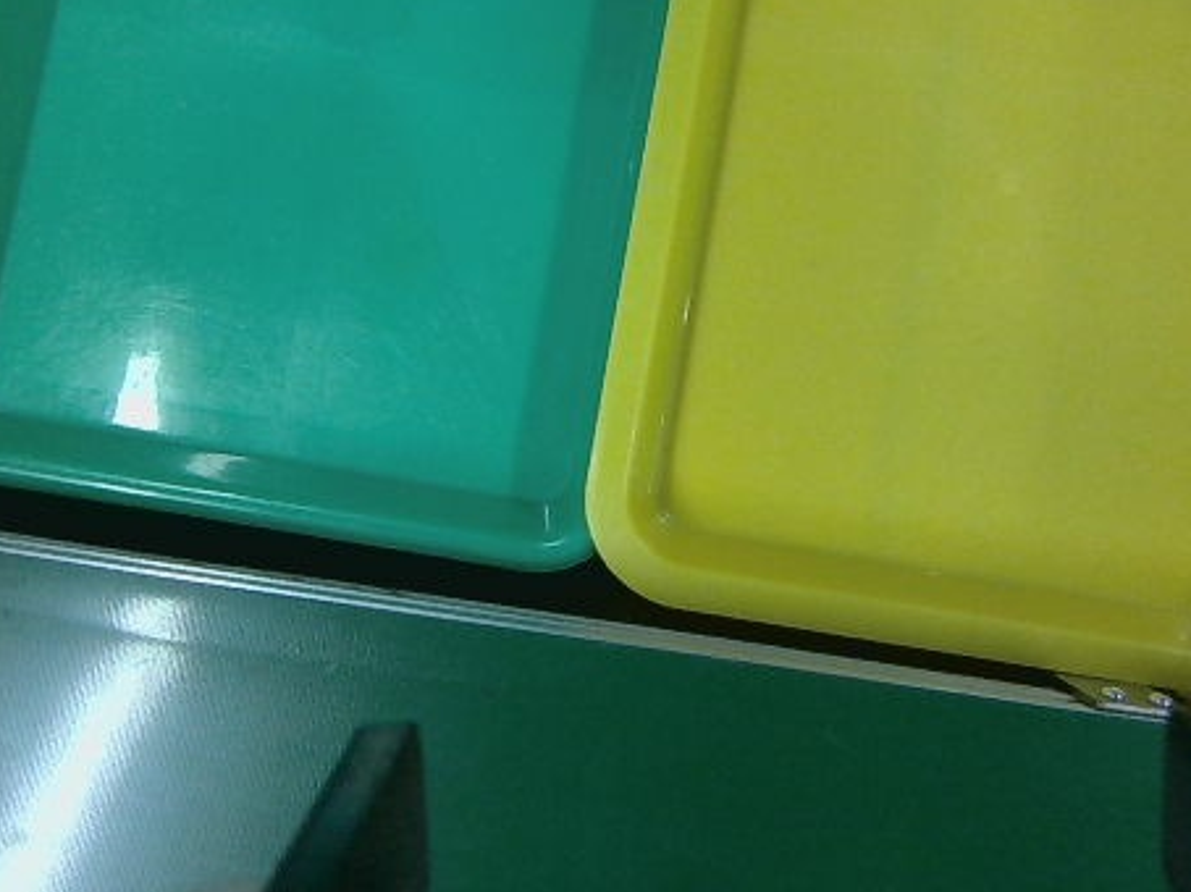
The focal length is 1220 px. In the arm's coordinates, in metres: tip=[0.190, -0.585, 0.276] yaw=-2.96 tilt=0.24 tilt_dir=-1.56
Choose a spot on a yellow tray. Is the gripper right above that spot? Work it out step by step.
Yellow tray: at (1029, 145)
Where the gripper would land: (707, 572)
Offset right in the image ≈ 0.122 m
Offset up in the image ≈ 0.147 m
Image right, in the arm's axes = (cos(yaw), sin(yaw)) = (cos(-2.96), sin(-2.96)) = (-0.984, -0.181)
Image up, in the arm's axes = (-sin(yaw), cos(yaw)) = (0.181, -0.984)
Move = offset right * image right + offset up * image up = 0.122 * (-0.984, -0.181) + 0.147 * (0.181, -0.984) = (-0.093, -0.167) m
Target = tip + move = (0.190, -0.585) + (-0.093, -0.167) = (0.097, -0.752) m
Length of the move = sqrt((-0.093)^2 + (-0.167)^2) = 0.191 m
Lined up (within 0.02 m)? 0.191 >= 0.02, so no
